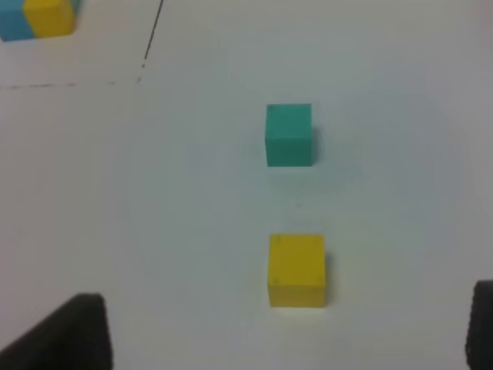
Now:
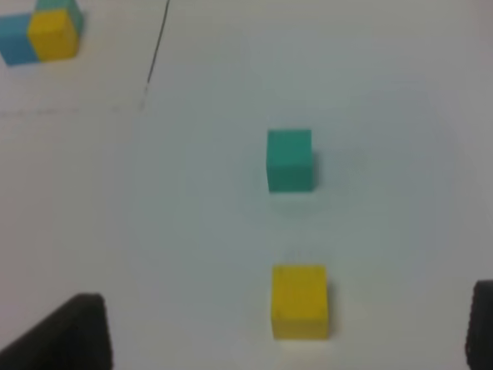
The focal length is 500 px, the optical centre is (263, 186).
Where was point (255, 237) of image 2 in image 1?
[252, 209]
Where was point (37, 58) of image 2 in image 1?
[34, 35]
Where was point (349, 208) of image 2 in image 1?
[347, 182]
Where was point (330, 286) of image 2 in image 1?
[327, 257]
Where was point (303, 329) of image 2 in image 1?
[301, 297]
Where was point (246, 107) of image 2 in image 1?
[244, 84]
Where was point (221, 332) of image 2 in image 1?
[219, 302]
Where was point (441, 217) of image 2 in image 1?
[439, 190]
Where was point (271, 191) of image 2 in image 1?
[269, 165]
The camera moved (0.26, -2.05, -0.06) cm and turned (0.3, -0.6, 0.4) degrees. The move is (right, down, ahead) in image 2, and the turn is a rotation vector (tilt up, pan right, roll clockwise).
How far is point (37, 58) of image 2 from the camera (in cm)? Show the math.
In image 1: (34, 35)
Lens distortion: small
Without the rotation = (34, 35) rotated by (-0.3, 0.6, -0.4) degrees = (40, 40)
Parallax in y = 40 - 58 = -18 px
Pixels from centre = 40 - 186 = -146 px
Depth = (focal length × move down - pixels from centre × move ahead) / parallax = (500 × (-2.05) - (-146) × (-0.06)) / (-18) = (-1025 - 8.76) / (-18) = -1033.76 / (-18) = 57.4 cm
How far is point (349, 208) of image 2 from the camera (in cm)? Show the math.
In image 1: (347, 182)
Lens distortion: small
Without the rotation = (347, 182) rotated by (-0.3, 0.6, -0.4) degrees = (352, 184)
Parallax in y = 184 - 208 = -24 px
Pixels from centre = 184 - 186 = -2 px
Depth = (focal length × move down - pixels from centre × move ahead) / parallax = (500 × (-2.05) - (-2) × (-0.06)) / (-24) = (-1025 - 0.12) / (-24) = -1025.12 / (-24) = 42.7 cm
